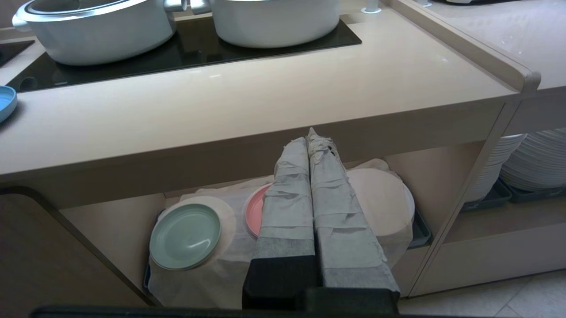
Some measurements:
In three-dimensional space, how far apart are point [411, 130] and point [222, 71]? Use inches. 15.1 in
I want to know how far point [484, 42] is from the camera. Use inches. 20.6 in
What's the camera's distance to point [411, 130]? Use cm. 46.4 cm
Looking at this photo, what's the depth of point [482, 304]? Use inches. 40.8 in
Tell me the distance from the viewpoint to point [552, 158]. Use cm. 78.4 cm
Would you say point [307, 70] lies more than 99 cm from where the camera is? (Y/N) N
